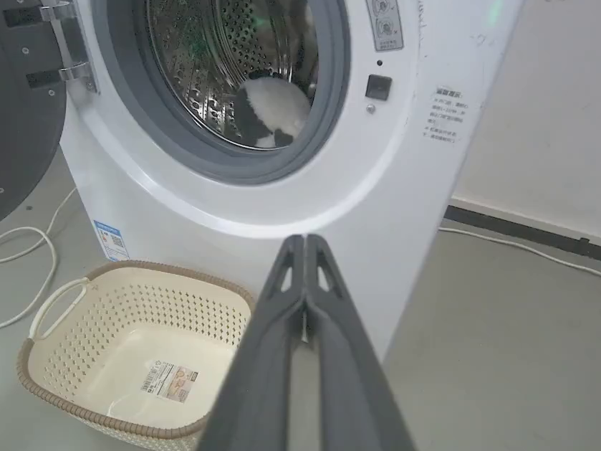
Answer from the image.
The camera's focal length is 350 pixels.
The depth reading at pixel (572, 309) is 74.7 cm.
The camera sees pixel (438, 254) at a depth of 86.0 cm.
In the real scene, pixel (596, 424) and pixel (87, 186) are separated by 96.6 cm, point to point.
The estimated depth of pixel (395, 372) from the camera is 62.2 cm.
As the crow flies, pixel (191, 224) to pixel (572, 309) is 80.6 cm.
